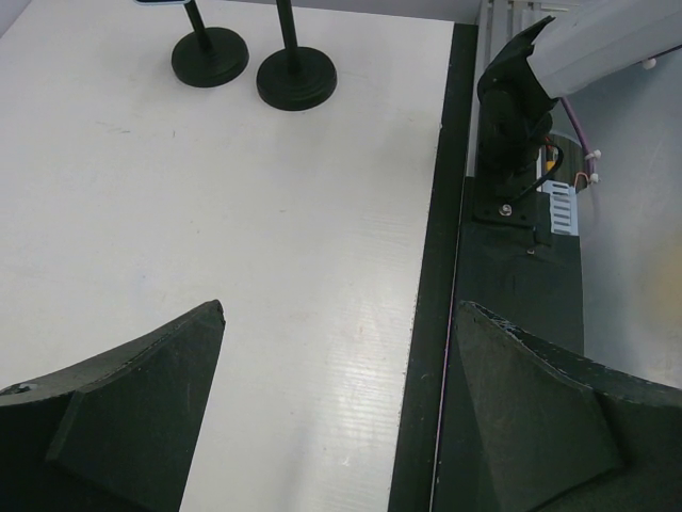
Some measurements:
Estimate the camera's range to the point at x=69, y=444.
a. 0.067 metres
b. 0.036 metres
a. 0.067 metres

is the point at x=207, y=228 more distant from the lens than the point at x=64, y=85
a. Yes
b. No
b. No

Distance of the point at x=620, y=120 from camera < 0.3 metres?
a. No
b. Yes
a. No

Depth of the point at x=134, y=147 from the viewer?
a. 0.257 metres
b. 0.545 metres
b. 0.545 metres

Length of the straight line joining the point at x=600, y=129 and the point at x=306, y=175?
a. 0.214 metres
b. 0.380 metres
b. 0.380 metres

